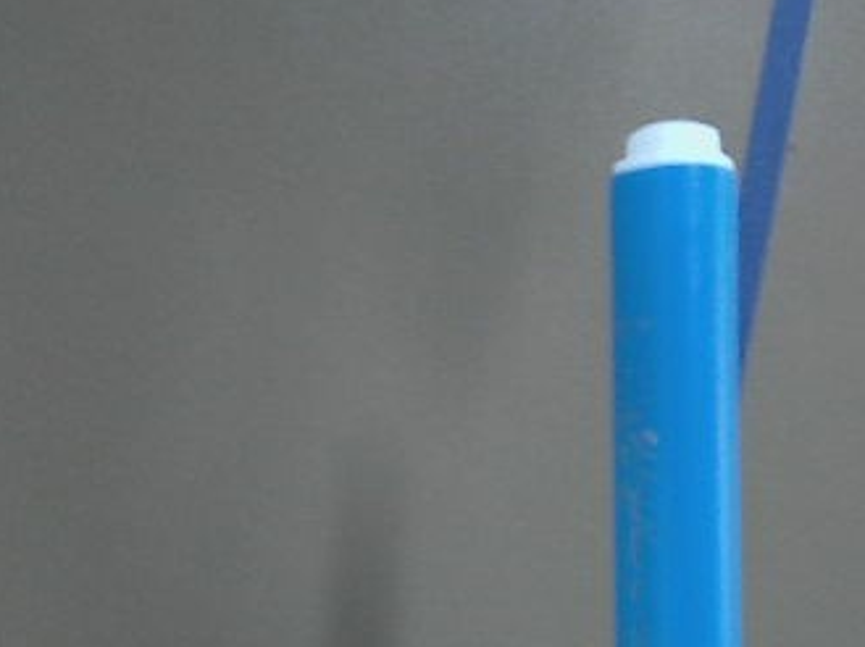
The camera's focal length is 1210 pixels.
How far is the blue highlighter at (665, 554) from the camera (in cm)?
13.7
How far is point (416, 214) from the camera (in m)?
0.290
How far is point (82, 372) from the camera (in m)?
0.280
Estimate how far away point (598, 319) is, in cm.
29.5
